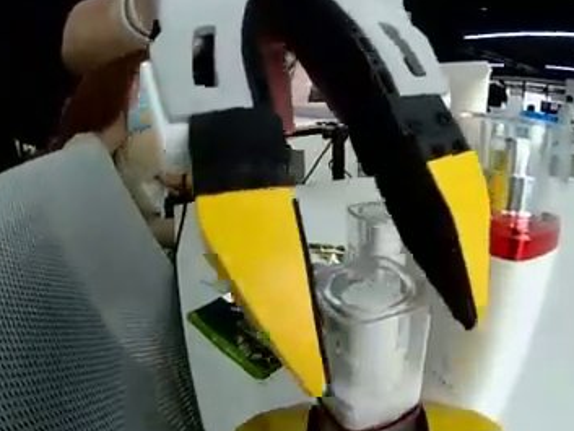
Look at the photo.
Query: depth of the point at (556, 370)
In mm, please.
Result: Approximately 165 mm
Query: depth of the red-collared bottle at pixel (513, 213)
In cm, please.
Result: Approximately 9.9 cm
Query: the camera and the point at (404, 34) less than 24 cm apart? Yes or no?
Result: Yes
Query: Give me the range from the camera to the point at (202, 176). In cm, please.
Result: Approximately 7.1 cm
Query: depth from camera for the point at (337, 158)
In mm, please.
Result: Approximately 926 mm
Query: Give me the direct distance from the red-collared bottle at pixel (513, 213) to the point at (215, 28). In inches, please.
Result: Approximately 4.4 in
